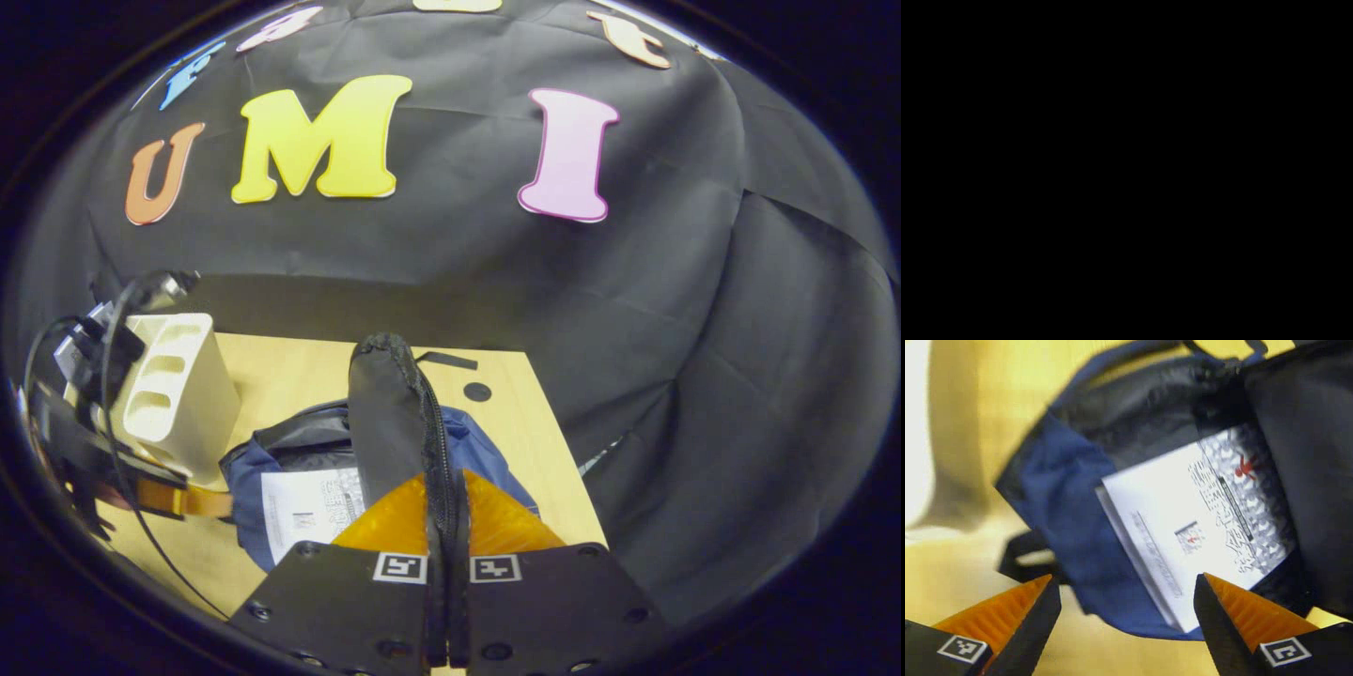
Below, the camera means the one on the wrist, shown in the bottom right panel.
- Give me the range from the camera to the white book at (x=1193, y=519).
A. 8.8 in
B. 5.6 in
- A.
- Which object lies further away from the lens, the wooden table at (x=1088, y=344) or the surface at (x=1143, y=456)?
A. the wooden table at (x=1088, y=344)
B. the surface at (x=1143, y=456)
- A.
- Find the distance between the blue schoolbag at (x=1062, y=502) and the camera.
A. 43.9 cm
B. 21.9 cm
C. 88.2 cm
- B.
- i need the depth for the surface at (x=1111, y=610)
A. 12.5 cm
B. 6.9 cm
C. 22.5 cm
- C.
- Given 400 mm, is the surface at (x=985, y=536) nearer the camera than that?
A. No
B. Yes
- B.
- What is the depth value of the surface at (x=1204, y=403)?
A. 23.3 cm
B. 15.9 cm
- A.
